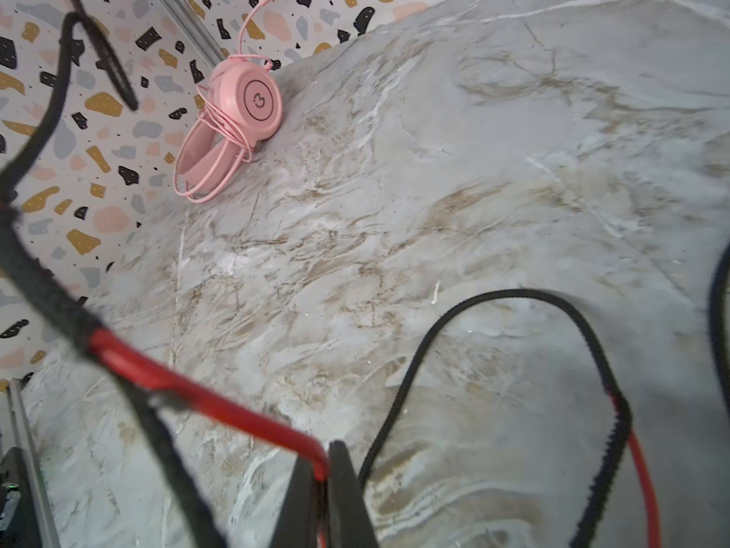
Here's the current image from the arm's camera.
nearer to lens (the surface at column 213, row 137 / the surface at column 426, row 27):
The surface at column 426, row 27
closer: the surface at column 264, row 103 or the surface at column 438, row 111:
The surface at column 438, row 111
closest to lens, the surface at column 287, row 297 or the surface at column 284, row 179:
The surface at column 287, row 297
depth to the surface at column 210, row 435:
27 centimeters
